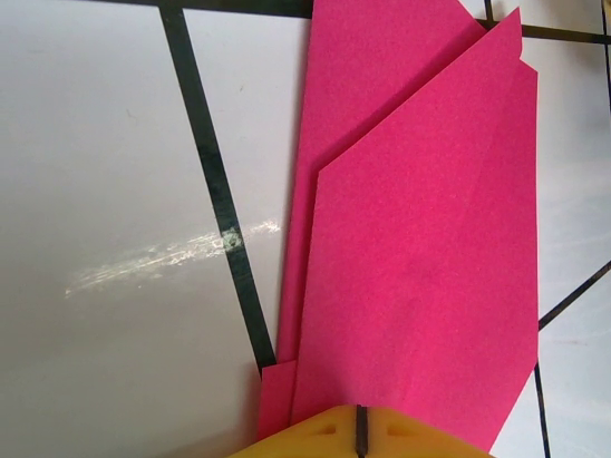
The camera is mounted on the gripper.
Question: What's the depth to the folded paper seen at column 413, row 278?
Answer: Close to 10.9 centimetres.

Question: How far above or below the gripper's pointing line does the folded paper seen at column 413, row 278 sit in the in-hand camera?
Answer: The folded paper seen at column 413, row 278 is 2.2 centimetres up.

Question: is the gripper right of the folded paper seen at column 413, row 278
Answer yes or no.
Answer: no

